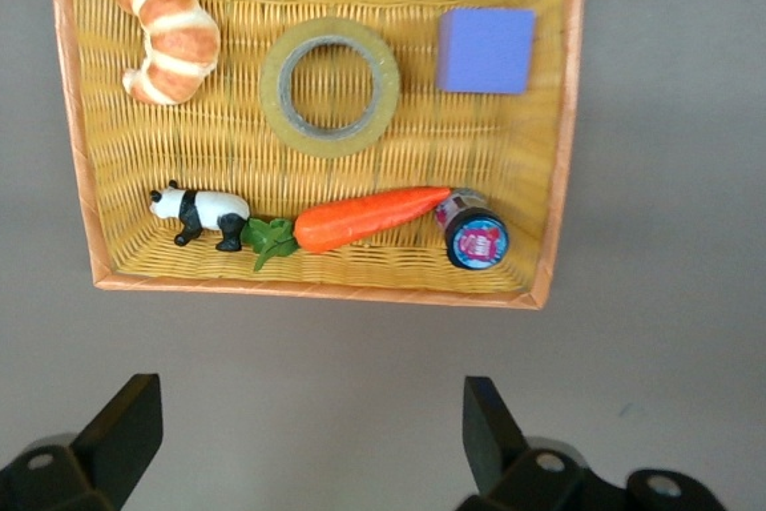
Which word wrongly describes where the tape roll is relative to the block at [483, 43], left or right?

right

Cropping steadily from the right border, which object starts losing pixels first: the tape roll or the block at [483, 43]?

the block

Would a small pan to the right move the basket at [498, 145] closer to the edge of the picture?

no

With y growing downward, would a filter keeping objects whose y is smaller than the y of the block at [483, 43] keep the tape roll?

no

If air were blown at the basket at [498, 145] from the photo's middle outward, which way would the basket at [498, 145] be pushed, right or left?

right

